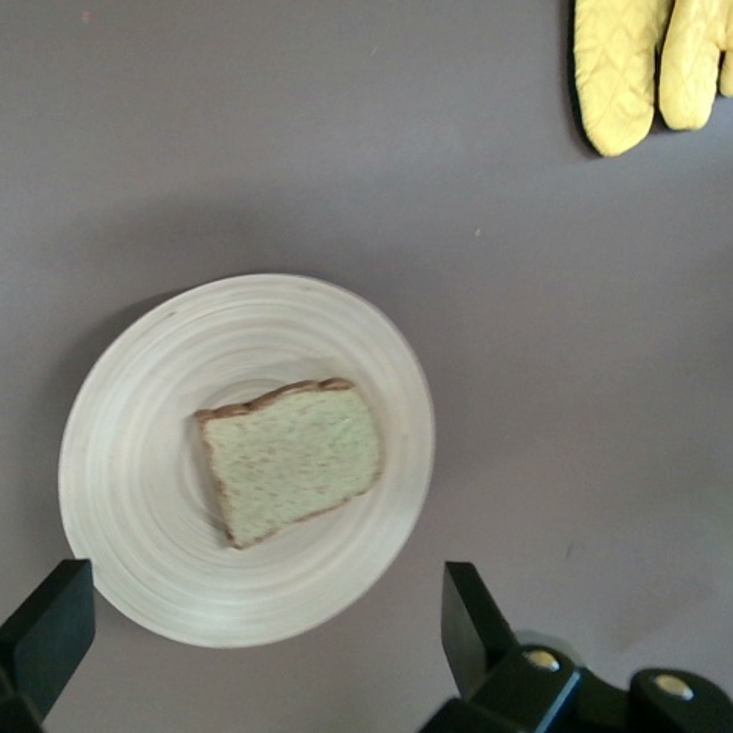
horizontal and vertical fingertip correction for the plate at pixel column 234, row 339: left 0.046 m / up 0.062 m
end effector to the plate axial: 0.305 m
